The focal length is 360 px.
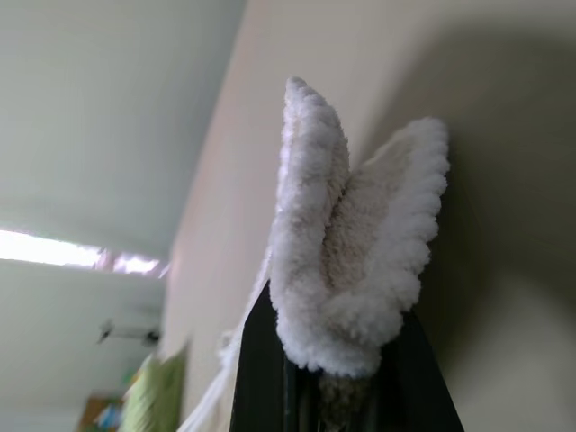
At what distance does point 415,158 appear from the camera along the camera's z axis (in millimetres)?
94

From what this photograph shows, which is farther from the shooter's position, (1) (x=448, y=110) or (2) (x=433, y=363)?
(1) (x=448, y=110)

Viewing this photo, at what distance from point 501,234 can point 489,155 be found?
0.82 inches

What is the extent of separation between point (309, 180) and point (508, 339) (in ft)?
0.184

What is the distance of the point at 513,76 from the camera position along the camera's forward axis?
86 mm

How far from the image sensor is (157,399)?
470 millimetres

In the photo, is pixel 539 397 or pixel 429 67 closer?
pixel 539 397

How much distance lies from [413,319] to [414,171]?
4.1 cm

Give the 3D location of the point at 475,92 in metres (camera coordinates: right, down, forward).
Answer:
(0.052, -0.034, 0.097)

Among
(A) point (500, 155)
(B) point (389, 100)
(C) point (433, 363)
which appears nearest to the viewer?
(C) point (433, 363)

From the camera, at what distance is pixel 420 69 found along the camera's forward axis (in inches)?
4.74

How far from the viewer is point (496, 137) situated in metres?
0.088

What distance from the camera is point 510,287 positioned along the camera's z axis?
0.079m

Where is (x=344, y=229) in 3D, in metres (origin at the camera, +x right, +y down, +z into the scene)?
(0.014, 0.003, 0.083)

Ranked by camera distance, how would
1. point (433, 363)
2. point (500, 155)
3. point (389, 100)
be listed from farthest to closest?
point (389, 100) > point (500, 155) > point (433, 363)

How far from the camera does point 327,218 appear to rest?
74 mm

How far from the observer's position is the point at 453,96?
0.343ft

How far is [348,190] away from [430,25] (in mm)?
70

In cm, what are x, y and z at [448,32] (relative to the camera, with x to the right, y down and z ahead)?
(5.2, -5.8, 11.1)

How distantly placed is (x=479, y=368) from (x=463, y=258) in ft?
0.087

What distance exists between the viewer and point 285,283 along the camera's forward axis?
0.202ft

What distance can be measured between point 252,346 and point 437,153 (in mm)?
68

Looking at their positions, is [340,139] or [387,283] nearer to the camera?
[387,283]
